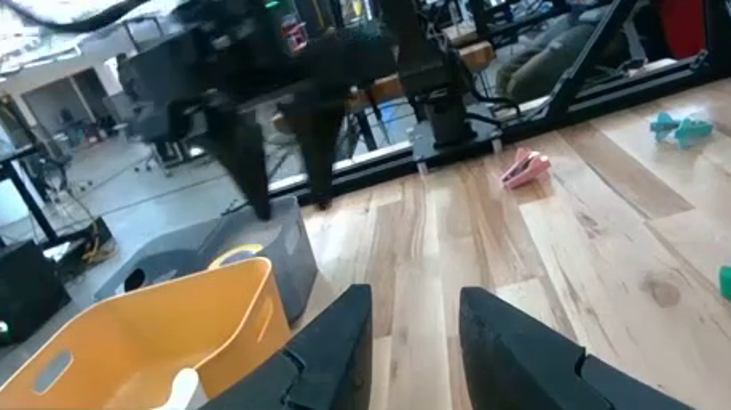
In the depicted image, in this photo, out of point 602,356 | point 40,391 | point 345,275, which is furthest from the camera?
point 345,275

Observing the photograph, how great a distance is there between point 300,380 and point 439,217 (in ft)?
1.761

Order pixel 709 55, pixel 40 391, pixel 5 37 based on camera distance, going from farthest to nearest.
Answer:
pixel 5 37, pixel 709 55, pixel 40 391

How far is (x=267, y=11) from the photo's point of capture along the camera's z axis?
0.324 metres

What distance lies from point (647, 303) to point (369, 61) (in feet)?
0.807

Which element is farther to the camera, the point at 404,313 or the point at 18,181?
the point at 18,181

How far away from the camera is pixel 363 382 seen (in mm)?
88

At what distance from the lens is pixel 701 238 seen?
0.390m

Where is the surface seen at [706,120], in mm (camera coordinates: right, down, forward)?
(389, -96, 583)

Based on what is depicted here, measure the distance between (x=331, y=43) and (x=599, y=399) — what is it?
0.270m

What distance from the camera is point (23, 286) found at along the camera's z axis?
312.0 centimetres

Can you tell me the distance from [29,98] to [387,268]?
16.250 ft

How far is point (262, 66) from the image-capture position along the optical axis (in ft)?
1.056

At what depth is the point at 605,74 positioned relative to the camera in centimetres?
80.1

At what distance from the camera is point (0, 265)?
3031 mm

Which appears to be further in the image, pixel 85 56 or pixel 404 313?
pixel 85 56

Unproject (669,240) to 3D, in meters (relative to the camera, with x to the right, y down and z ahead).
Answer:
(0.242, 0.028, 0.403)

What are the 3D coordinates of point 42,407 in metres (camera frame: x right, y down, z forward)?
(-0.254, 0.159, 0.399)

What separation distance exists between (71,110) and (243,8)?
510.1 cm

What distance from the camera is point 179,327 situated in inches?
18.71

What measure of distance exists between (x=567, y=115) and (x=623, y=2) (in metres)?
0.154

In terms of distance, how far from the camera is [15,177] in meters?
3.724
